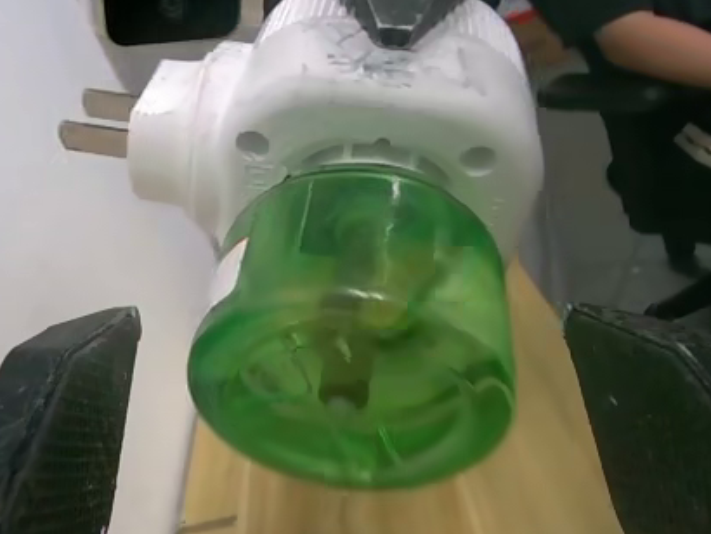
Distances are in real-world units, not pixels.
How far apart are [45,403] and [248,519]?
0.405 metres

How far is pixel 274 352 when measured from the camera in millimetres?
92

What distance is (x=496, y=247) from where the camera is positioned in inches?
4.26

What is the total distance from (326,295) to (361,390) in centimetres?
1.8

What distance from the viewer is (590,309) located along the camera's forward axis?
0.099m

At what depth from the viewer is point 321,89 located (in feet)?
0.338

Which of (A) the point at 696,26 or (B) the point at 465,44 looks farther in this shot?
(A) the point at 696,26

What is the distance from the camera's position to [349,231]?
0.093 metres

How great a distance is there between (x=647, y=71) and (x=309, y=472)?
943 millimetres

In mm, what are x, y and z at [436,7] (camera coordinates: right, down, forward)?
(13, -42, 113)

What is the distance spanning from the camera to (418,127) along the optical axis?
106mm

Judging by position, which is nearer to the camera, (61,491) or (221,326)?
(61,491)

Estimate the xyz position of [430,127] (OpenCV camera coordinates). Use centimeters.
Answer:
(1.1, -2.1, 10.6)

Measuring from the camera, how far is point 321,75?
103 millimetres

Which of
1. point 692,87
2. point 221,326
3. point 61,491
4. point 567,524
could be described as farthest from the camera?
point 692,87

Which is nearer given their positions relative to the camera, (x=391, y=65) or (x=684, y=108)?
(x=391, y=65)

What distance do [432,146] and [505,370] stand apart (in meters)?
0.037

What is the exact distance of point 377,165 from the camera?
10.4cm

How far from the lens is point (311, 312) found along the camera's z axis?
0.087 meters

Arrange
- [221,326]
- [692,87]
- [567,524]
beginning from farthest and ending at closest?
[692,87]
[567,524]
[221,326]

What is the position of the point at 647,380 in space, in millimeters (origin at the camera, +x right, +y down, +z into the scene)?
(34, 13, 83)

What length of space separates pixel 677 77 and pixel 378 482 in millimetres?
936
